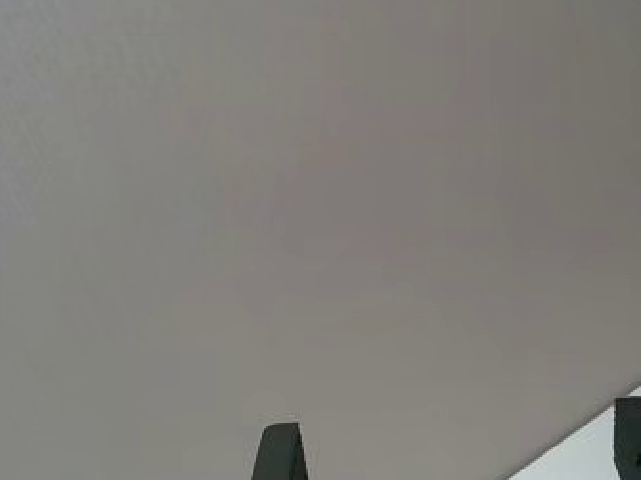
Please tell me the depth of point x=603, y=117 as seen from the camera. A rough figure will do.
0.39 m
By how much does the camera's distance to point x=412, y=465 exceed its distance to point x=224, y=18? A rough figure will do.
0.07 m
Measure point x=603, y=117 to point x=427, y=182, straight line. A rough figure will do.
0.11 m
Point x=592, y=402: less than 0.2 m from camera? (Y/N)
N
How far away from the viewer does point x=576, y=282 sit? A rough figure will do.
0.40 m
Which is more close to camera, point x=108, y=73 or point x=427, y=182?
point x=108, y=73
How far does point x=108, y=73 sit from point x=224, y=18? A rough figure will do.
0.05 m
